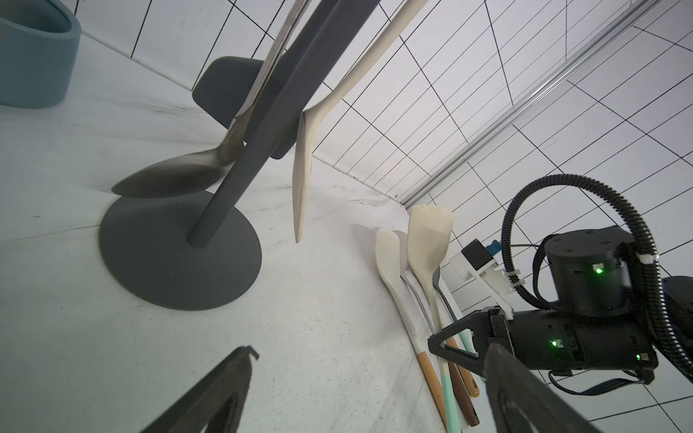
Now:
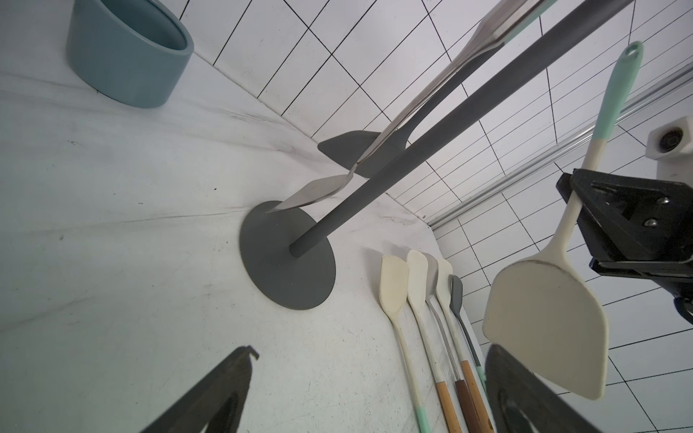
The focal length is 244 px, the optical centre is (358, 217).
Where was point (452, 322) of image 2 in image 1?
[431, 294]
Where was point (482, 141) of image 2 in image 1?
[440, 112]
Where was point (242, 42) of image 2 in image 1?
[160, 27]
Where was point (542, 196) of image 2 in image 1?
[504, 159]
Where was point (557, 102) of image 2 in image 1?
[507, 63]
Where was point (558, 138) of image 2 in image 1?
[514, 99]
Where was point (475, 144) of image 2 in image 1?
[434, 115]
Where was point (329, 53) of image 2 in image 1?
[263, 32]
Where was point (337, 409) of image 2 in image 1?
[308, 399]
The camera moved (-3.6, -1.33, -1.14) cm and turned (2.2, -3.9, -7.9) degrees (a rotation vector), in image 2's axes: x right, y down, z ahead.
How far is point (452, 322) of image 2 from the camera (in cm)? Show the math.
Same point in image 1: (431, 294)
Lens distortion: small, but non-square pixels can throw off triangulation
Depth ~ 58.7 cm
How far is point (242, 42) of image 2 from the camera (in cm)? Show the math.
Same point in image 1: (160, 27)
Lens distortion: small, but non-square pixels can throw off triangulation
Depth ~ 38.0 cm
